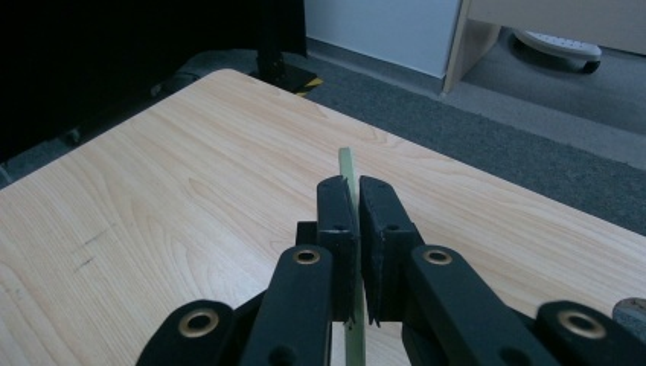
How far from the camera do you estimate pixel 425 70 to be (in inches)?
55.80

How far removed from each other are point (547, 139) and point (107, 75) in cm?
160.3

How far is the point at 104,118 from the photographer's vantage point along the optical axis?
1280mm

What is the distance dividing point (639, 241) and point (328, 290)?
333 millimetres

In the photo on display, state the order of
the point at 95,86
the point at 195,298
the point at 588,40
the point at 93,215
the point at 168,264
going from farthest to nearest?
the point at 95,86, the point at 588,40, the point at 93,215, the point at 168,264, the point at 195,298

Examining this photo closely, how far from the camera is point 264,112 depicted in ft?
1.386

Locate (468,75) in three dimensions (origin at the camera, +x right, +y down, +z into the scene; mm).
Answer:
(665, -487, 1502)

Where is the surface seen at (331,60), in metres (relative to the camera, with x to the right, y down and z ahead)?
(0.045, -0.618, 1.673)

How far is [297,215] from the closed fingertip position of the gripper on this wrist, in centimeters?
20.0

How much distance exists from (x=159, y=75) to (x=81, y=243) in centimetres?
123.2

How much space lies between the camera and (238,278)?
0.269 m

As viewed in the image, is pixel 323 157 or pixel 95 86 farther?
pixel 95 86

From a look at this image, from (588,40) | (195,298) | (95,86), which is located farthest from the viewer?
(95,86)

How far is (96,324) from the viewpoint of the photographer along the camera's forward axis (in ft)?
0.820

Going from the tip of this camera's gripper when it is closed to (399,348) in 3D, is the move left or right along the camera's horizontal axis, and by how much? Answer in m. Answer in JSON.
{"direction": "right", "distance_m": 0.044}

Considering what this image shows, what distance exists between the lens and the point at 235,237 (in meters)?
0.296

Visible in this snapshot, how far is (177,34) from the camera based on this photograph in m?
1.315

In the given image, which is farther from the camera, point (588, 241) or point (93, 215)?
point (93, 215)

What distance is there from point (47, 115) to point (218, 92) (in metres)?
0.984

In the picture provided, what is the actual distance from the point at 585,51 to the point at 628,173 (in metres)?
0.650

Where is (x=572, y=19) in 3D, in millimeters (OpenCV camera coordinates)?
(769, -503, 1012)

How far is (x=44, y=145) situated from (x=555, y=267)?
5.659ft

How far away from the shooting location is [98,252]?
0.964ft

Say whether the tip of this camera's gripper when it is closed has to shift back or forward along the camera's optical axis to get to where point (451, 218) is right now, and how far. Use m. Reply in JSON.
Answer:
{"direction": "forward", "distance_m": 0.183}

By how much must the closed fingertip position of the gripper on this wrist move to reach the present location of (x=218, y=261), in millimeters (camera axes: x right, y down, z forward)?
(-97, 60, 168)

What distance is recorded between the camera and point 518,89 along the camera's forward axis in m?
1.412
